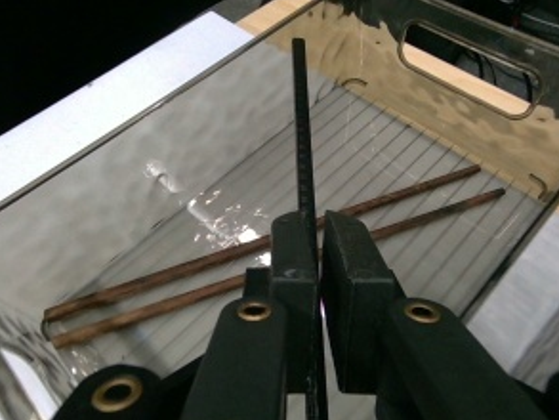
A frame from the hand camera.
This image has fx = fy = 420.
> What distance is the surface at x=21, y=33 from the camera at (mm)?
386 mm
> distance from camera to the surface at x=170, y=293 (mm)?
215 mm
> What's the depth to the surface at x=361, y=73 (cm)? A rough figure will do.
29 cm
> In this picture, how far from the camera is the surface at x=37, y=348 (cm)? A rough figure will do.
18 cm
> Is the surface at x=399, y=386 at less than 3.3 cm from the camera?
No
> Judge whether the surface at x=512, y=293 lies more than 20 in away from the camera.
No
